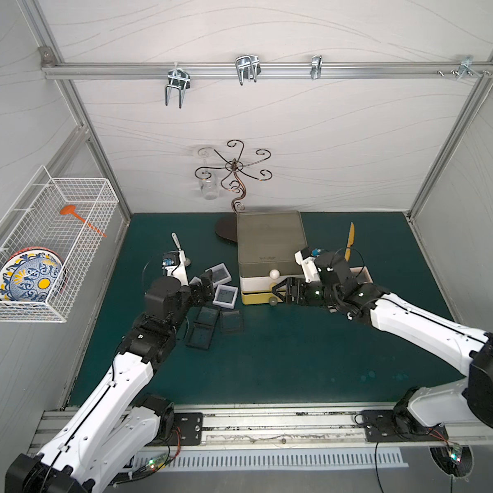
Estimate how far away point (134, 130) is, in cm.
97.6
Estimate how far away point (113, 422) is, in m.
0.47
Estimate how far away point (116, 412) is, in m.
0.47
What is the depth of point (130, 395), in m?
0.50
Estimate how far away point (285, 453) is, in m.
0.72
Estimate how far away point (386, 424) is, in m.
0.75
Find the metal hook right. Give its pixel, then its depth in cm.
(466, 66), 77.9 cm
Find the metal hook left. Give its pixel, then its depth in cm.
(180, 79), 80.1 cm
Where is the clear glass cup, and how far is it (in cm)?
(209, 192), 105.5 cm
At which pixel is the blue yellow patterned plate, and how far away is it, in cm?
(35, 275), 63.9 cm
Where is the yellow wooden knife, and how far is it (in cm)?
(351, 229), 119.0 cm
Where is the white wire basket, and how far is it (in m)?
(38, 264), 0.636 m
